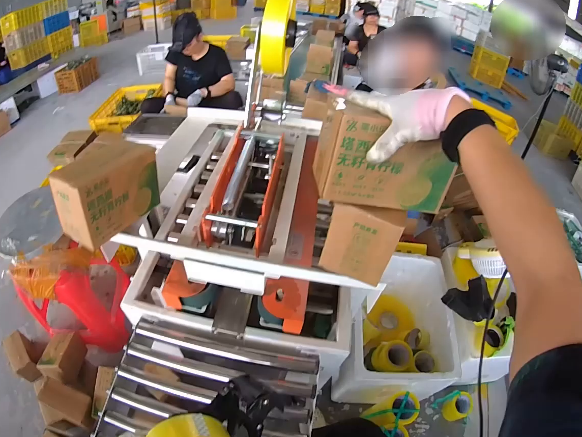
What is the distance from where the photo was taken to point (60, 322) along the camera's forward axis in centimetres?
104.1

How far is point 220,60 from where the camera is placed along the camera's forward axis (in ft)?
6.544

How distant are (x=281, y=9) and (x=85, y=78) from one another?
13.755 feet

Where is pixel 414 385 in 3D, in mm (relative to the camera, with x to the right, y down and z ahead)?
(397, 513, 819)

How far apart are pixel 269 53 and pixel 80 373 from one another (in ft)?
3.867

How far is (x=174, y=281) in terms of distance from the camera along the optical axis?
0.605 m

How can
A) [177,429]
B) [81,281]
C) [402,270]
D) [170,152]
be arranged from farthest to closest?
1. [402,270]
2. [81,281]
3. [170,152]
4. [177,429]

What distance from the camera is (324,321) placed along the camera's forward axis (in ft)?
3.222

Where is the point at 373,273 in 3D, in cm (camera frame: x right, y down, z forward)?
(12.4, 8.2, 45.2)

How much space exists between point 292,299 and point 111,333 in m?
0.786

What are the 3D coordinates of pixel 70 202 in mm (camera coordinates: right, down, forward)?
(-344, -28, 400)

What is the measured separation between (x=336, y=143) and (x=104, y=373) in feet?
3.233

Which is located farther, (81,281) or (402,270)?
(402,270)

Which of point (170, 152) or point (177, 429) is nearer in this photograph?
point (177, 429)

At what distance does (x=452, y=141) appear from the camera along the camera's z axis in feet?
0.887

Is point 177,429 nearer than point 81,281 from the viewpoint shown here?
Yes

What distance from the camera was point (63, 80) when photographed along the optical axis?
3.187m

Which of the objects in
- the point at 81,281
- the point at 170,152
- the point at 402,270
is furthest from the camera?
the point at 402,270

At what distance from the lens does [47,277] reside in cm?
74.0

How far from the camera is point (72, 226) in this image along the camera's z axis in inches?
17.10

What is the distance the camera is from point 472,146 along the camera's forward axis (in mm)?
248

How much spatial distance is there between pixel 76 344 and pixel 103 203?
806 millimetres

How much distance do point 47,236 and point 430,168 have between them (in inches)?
36.49
